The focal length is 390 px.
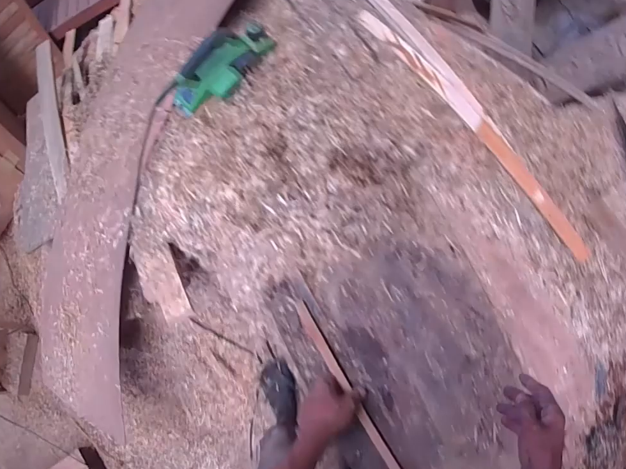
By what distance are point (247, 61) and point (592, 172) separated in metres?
0.77

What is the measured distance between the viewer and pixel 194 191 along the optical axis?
2.676 ft

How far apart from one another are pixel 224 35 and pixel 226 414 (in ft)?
3.85

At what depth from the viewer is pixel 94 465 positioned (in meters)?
1.16

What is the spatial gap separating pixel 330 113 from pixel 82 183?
0.75m

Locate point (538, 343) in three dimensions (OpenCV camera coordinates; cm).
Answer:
(43.0, 20.2, 64.2)

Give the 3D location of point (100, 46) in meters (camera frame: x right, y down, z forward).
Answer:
(-0.859, -0.766, 1.255)

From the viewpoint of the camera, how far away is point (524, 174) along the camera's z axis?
0.69 metres

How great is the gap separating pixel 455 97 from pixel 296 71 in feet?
1.18

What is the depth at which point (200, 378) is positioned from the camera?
1.21 meters

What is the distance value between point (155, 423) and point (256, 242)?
0.96 meters

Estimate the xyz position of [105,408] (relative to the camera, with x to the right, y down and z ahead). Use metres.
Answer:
(-0.631, 0.465, 0.946)

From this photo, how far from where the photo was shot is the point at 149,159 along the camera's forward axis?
0.87 metres

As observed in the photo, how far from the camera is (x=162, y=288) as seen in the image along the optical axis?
798mm

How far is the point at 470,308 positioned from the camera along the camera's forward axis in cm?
65.8

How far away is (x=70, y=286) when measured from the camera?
3.191ft

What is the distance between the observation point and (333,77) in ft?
2.78

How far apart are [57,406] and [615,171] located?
6.742 feet
